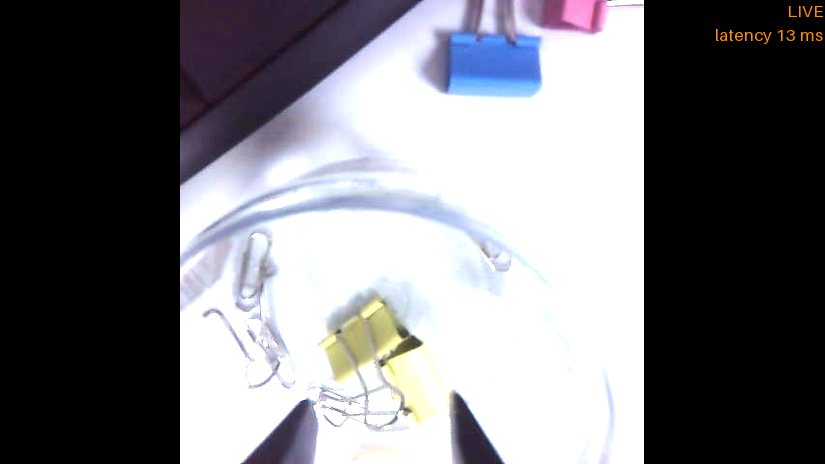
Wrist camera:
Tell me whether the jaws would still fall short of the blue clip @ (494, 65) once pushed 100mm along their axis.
No
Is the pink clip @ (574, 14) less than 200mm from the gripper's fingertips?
Yes
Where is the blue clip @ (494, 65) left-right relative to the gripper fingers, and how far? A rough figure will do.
Right: 27mm
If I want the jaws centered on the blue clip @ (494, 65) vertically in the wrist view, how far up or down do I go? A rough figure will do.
Up: 61mm
